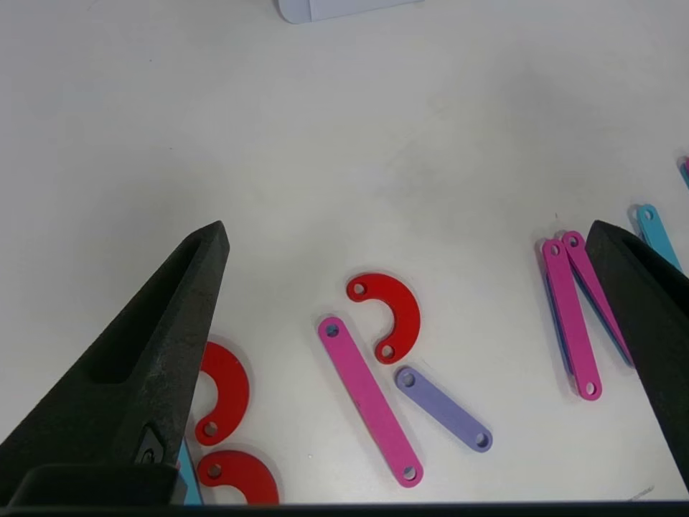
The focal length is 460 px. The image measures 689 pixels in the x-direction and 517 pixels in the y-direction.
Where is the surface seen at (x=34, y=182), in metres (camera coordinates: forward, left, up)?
(0.339, 0.219, 0.054)

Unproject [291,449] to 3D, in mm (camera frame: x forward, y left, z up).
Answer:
(322, 36, -131)

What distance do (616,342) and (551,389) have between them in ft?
0.235

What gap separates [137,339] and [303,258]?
0.262m

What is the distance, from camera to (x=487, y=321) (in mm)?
359

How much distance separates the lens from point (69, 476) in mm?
63

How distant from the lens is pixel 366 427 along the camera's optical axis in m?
0.331

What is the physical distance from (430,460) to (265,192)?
9.18 inches

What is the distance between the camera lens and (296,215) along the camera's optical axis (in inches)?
14.05

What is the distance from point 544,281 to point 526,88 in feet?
0.585

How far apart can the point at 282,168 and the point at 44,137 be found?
171mm

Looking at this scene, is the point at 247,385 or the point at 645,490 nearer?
the point at 247,385

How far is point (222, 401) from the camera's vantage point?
316 mm

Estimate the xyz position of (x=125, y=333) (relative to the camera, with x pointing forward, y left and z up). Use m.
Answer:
(0.089, 0.041, -0.014)

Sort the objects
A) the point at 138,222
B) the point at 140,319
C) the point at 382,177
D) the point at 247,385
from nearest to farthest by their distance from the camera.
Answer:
the point at 140,319, the point at 247,385, the point at 138,222, the point at 382,177

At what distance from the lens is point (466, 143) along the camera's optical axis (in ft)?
1.279

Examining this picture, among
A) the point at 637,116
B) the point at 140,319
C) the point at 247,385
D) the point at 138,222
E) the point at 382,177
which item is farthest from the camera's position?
the point at 637,116

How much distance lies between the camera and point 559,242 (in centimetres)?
37.0

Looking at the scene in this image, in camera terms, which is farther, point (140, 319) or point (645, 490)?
point (645, 490)

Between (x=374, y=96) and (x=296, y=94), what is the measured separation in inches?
2.55

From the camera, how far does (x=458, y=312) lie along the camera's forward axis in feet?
1.172

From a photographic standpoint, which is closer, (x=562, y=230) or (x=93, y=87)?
(x=93, y=87)

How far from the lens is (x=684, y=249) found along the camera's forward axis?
0.398 meters
